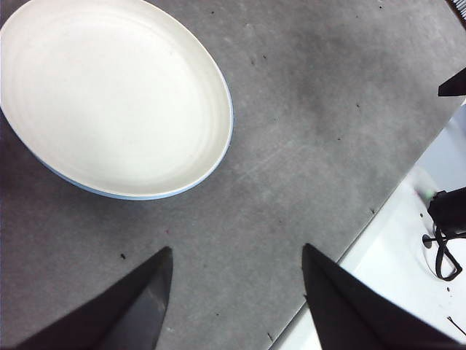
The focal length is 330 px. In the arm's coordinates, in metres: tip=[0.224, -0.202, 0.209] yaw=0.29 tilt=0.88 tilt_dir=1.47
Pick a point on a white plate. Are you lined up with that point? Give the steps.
White plate: at (110, 95)
Where the gripper would land if lowered vertically: (145, 297)
Offset right in the image ≈ -0.056 m
Offset up in the image ≈ 0.174 m
Image right, in the arm's axes = (cos(yaw), sin(yaw)) = (cos(0.29), sin(0.29)) = (0.958, 0.286)
Image up, in the arm's axes = (-sin(yaw), cos(yaw)) = (-0.286, 0.958)
Move = offset right * image right + offset up * image up = -0.056 * (0.958, 0.286) + 0.174 * (-0.286, 0.958) = (-0.103, 0.151) m
Target = tip + move = (0.224, -0.202) + (-0.103, 0.151) = (0.121, -0.051) m
Length of the move = sqrt((-0.103)^2 + 0.151^2) = 0.183 m
Lined up (within 0.02 m)? 0.183 >= 0.02, so no
